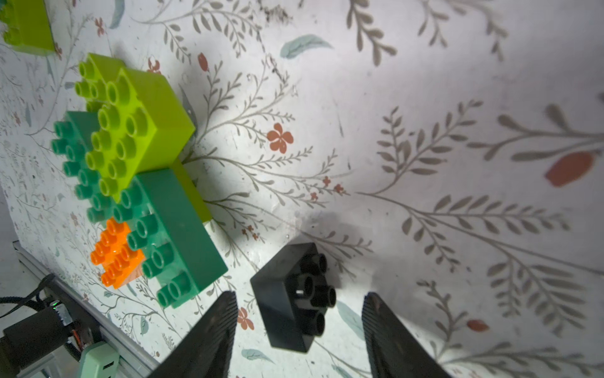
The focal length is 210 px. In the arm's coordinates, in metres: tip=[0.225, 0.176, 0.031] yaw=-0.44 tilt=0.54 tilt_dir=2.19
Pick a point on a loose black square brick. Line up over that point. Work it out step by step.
Loose black square brick: at (294, 300)
Spot straight below the gripper: (300, 305)
Offset right in the picture ≈ 0.003 m
Offset up in the picture ≈ 0.010 m
Picture right, in the arm's axes = (cos(yaw), sin(yaw)) = (cos(-0.44), sin(-0.44)) = (0.905, -0.426)
Picture up, in the arm's axes = (-sin(yaw), cos(yaw)) = (0.426, 0.905)
Move = offset right × picture right + offset up × picture up = 0.003 × (0.905, -0.426) + 0.010 × (0.426, 0.905) = (0.007, 0.008) m
New position = tip + move = (0.225, 0.176) + (0.007, 0.008) = (0.232, 0.184) m
Length of the move = √(0.007² + 0.008²) = 0.011 m
Lined up to begin with (within 0.02 m)? 0.011 < 0.02, so yes
